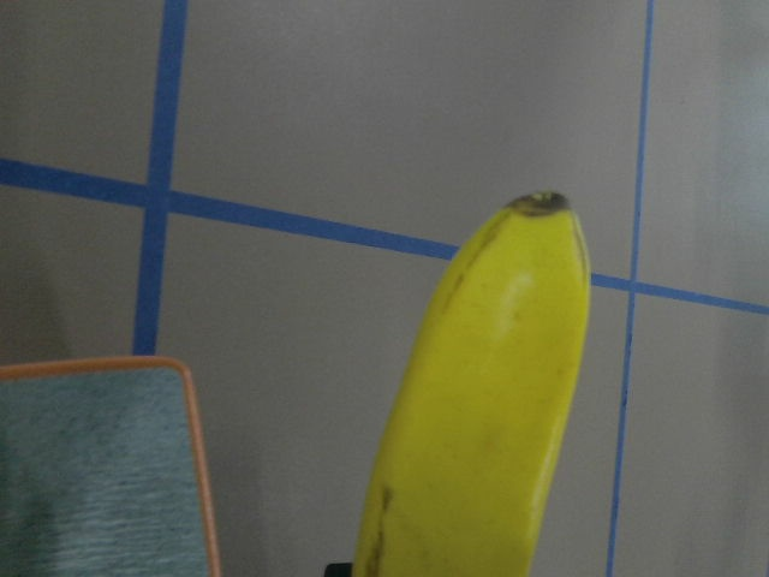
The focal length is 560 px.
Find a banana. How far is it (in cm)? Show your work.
Position in the image: (454, 504)
Opposite edges: (407, 372), (568, 412)
Size in the image = sqrt((568 - 407)^2 + (412 - 372)^2) = 166 px
Actual size: about 3.6 cm
Distance from the camera = focal length * actual size / size in the image = 560 * 3.6 / 166 = 12.1 cm
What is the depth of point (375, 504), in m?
0.116
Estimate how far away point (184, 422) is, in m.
0.196
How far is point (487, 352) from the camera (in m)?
0.115
